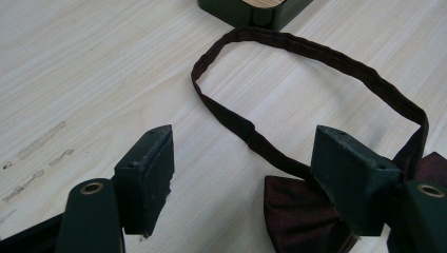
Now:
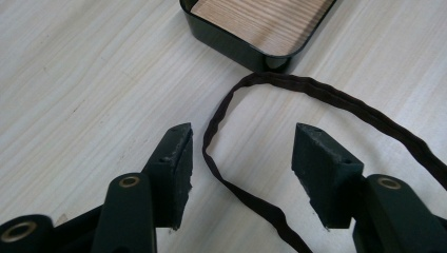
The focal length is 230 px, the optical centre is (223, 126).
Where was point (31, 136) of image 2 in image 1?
[50, 64]
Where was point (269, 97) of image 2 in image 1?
[254, 50]
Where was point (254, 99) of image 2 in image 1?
[241, 51]
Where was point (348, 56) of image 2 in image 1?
[323, 27]
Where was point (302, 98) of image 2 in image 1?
[281, 53]
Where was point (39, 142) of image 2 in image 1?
[56, 69]
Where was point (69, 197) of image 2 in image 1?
[71, 109]
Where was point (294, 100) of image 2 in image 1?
[274, 54]
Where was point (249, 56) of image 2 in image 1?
[240, 14]
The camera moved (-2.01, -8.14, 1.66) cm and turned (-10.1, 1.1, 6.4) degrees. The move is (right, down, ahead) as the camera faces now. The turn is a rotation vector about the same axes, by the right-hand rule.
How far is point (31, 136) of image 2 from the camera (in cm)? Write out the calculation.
Match in image 1: (50, 64)
Lens distortion: small
Corrected for the turn = (50, 64) rotated by (10.1, -1.1, -6.4) degrees = (24, 39)
Parallax in y = 39 − 136 = -97 px
Pixels from centre = 39 − 126 = -87 px
Depth = (focal length × move down − pixels from centre × move ahead) / parallax = (230 × (-8.14) − (-87) × 1.66) / (-97) = (-1872.2 − (-144.42)) / (-97) = -1727.78 / (-97) = 17.8 cm
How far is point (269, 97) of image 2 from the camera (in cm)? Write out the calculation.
Match in image 1: (254, 50)
Lens distortion: small
Corrected for the turn = (254, 50) rotated by (10.1, -1.1, -6.4) degrees = (240, -1)
Parallax in y = -1 − 97 = -98 px
Pixels from centre = -1 − 126 = -127 px
Depth = (focal length × move down − pixels from centre × move ahead) / parallax = (230 × (-8.14) − (-127) × 1.66) / (-98) = (-1872.2 − (-210.82)) / (-98) = -1661.38 / (-98) = 17.0 cm
